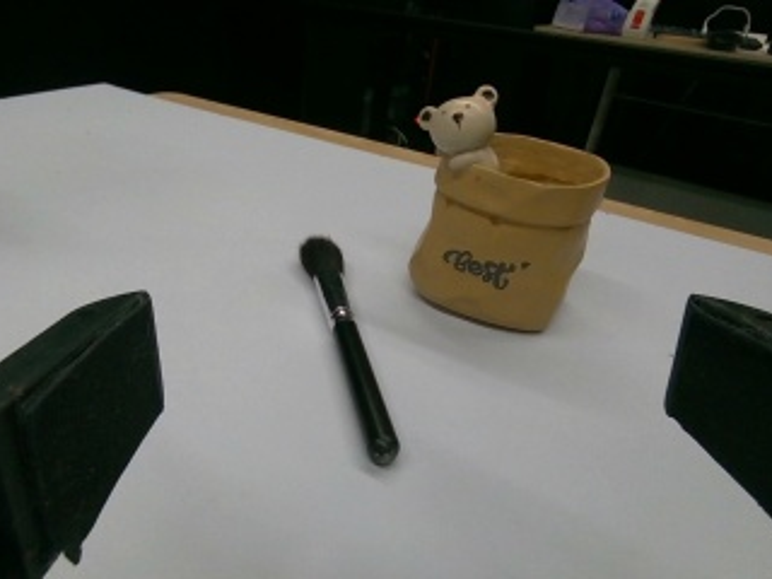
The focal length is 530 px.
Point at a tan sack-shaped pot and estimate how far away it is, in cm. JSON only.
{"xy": [495, 259], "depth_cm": 23.8}
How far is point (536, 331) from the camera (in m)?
0.260
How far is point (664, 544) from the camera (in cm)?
16.5
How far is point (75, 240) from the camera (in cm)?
30.8
